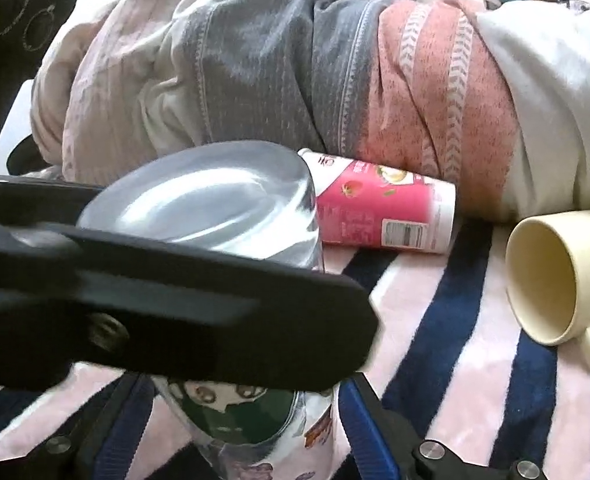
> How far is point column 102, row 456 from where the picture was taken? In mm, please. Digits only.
63
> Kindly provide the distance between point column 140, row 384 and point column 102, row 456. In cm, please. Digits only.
3.2
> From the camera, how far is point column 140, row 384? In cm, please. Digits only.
9.5
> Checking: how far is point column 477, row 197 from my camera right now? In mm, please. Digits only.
266
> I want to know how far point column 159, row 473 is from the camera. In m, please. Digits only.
0.136
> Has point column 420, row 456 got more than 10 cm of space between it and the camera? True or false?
false
